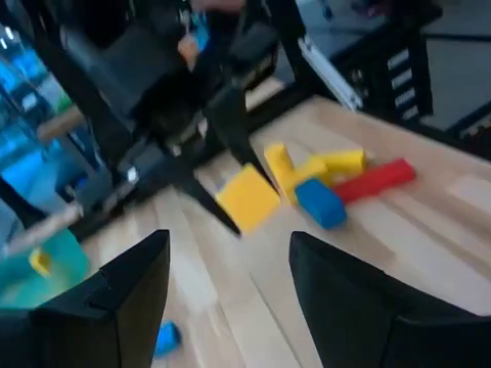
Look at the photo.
Scanning the image from left to right, is the red block located at (386, 177) passed before the yellow block located at (250, 199)? -> no
If the red block located at (386, 177) and the yellow block located at (250, 199) swapped places, on which side of the red block located at (386, 177) would the yellow block located at (250, 199) then be in the image, right or left? -> right
